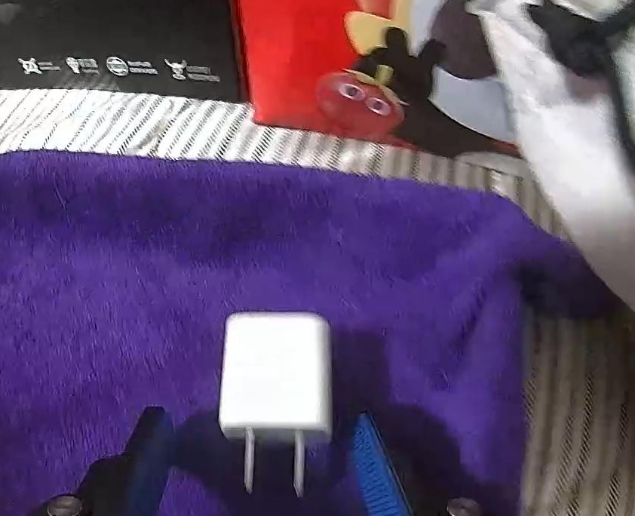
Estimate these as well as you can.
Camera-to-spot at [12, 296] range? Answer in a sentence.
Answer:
The spot at [12, 296] is at a depth of 145 mm.
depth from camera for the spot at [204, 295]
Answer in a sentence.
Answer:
The depth of the spot at [204, 295] is 146 mm.
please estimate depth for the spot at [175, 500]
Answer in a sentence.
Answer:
From the lens, the spot at [175, 500] is about 112 mm away.
